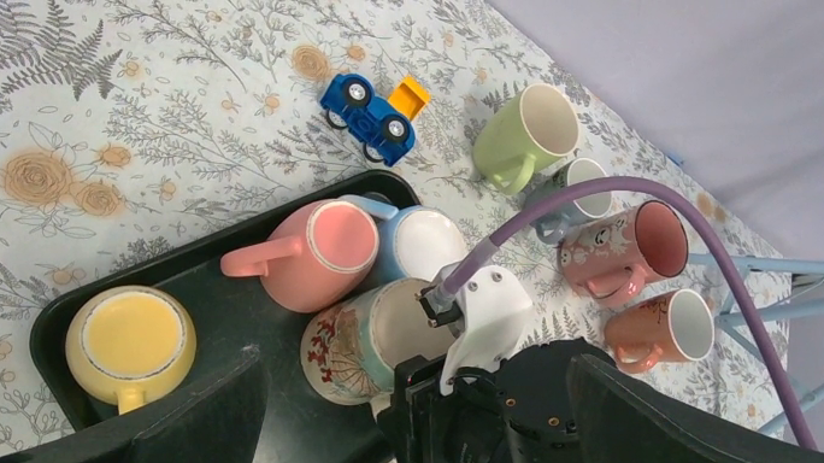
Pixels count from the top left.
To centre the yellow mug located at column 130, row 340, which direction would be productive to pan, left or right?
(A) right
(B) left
B
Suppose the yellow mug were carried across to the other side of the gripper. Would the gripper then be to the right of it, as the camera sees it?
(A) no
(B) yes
A
